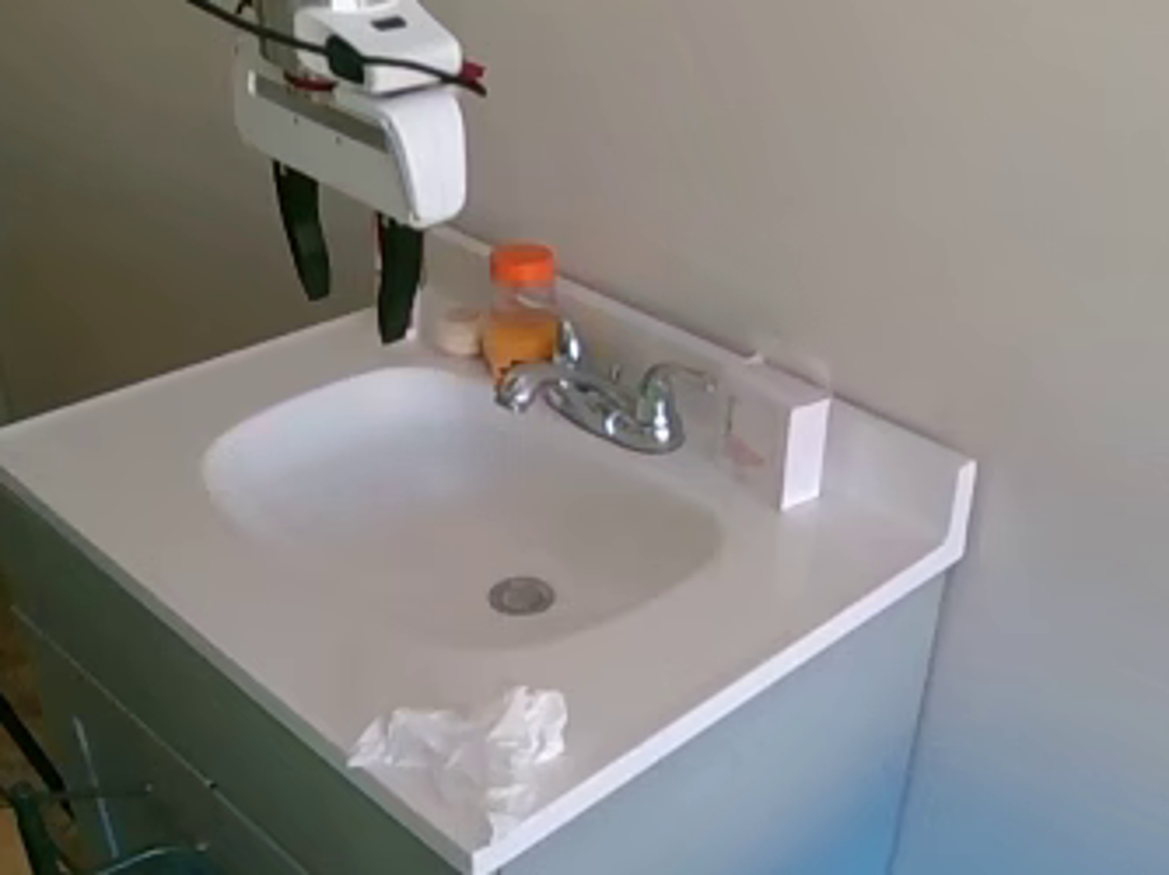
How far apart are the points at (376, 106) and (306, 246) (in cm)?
17.2
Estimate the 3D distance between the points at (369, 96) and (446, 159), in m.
0.055
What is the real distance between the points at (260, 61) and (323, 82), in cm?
7.6
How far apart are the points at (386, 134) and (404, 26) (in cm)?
6.1
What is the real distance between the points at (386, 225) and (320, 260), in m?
0.114
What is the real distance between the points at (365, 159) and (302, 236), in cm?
12.0
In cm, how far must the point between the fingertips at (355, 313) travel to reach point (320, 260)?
4.6
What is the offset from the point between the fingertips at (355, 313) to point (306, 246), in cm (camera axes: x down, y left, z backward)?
-4.4, 3.2, 0.6
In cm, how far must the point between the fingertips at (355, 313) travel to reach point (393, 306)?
5.8
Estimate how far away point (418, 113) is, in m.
0.791
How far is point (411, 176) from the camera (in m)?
0.802
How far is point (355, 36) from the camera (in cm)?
77.4
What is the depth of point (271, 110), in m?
0.880
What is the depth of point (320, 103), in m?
0.844
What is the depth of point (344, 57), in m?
0.780
